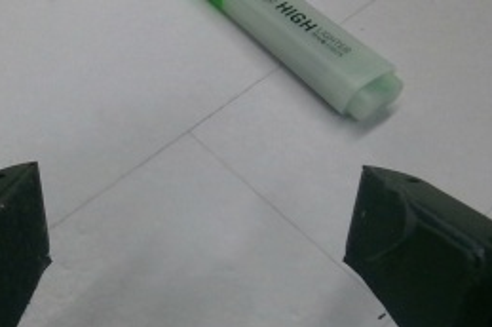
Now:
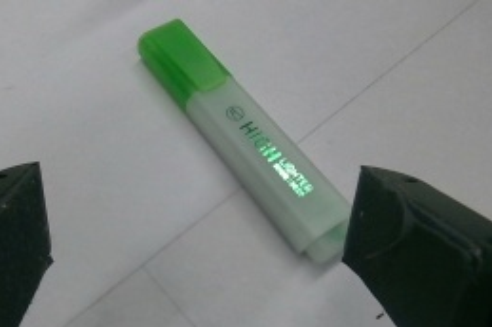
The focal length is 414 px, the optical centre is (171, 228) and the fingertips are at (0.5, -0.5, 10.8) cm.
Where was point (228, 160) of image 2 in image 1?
[264, 40]
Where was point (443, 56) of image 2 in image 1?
out of view
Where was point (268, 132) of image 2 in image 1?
[304, 9]
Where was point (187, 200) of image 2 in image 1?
[226, 79]
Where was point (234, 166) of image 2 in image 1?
[270, 43]
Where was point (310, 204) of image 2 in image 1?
[349, 62]
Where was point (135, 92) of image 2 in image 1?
out of view
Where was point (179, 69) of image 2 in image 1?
out of view
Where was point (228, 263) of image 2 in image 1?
[271, 127]
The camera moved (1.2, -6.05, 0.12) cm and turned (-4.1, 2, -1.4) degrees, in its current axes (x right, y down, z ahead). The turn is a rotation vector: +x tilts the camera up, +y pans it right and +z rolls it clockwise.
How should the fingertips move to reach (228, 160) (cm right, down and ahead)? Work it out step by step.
In image 1: (264, 40)
Lens distortion: small
With the camera's turn undone = (264, 40) rotated by (4.1, -2, 1.4) degrees = (257, 7)
Shift in y = 7 - 160 = -153 px
Pixels from centre = 7 - 228 = -221 px
Depth = (focal length * move down - pixels from centre * move ahead) / shift = (414 * (-6.05) - (-221) * 0.12) / (-153) = (-2504.7 - (-26.52)) / (-153) = -2478.18 / (-153) = 16.2 cm
Right of the camera = (x - centre x) * depth / focal length = (228 - 171) * 16.2 / 414 = 2.2 cm
Down from the camera = (y - centre y) * depth / focal length = (160 - 228) * 16.2 / 414 = -2.7 cm
From the fingertips = (right, down, depth) - fingertips = (2.2, -2.7, 16.2) - (0.5, -0.5, 10.8) = (1.7, -2.2, 5.4) cm
Between the fingers? no
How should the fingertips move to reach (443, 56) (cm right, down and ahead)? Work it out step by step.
In image 1: out of view, so can't triangulate
Estimated depth ~ 19.1 cm
Right of the camera ~ 12.7 cm
Down from the camera ~ -8.1 cm
From the fingertips = (right, down, depth) - fingertips = (12.7, -8.1, 19.1) - (0.5, -0.5, 10.8) = (12.2, -7.6, 8.3) cm
Between the fingers? no
